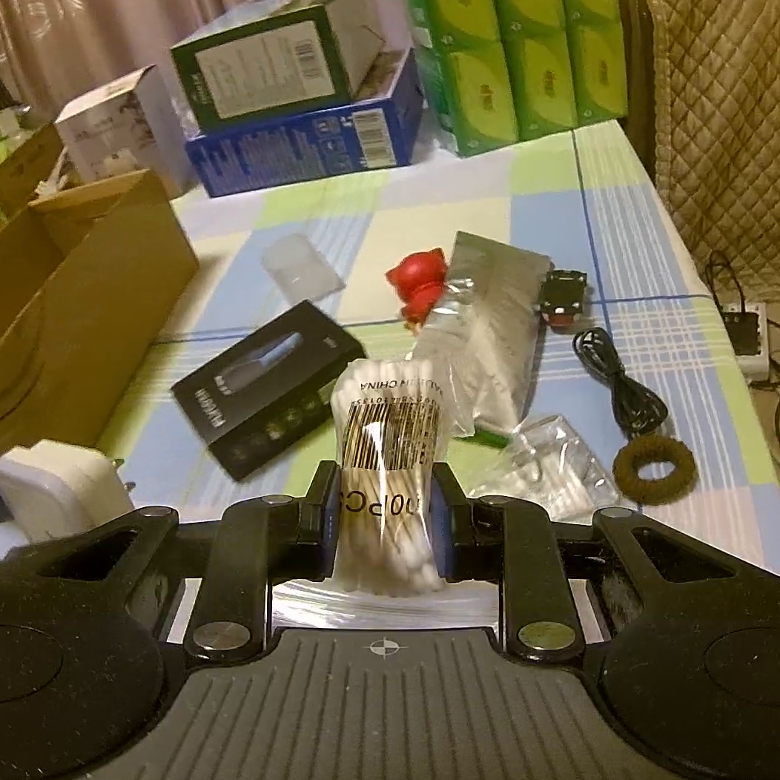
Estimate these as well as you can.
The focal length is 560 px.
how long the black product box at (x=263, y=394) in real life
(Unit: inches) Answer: I make the black product box at (x=263, y=394) about 4.9 in.
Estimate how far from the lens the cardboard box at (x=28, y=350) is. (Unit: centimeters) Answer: 35.9 cm, roughly.
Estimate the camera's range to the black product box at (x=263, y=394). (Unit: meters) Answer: 0.365 m.
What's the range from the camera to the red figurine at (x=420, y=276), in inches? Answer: The camera is 17.0 in from the red figurine at (x=420, y=276).
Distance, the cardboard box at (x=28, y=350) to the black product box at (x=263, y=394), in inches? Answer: It's about 7.5 in.
